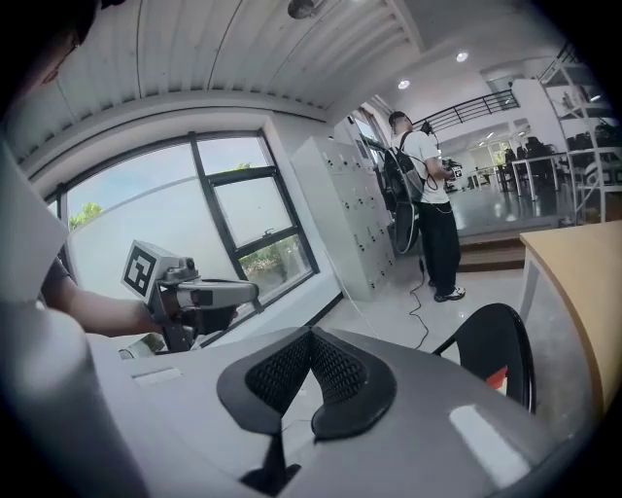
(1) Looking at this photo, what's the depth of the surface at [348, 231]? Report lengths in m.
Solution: 1.39
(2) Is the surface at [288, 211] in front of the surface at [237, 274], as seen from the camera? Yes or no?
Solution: no
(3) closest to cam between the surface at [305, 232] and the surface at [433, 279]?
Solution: surface at [433, 279]
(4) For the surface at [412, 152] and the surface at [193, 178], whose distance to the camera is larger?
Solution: surface at [193, 178]
